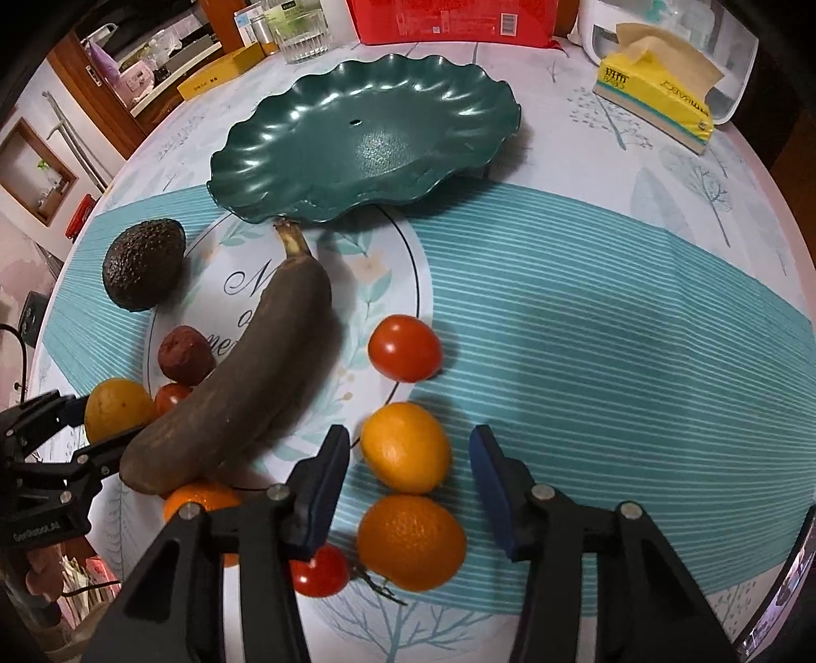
The real width of the small citrus @ column 406, row 447 is roughly 3.0 centimetres.
The green plate @ column 355, row 134 is at a depth of 18.9 centimetres.
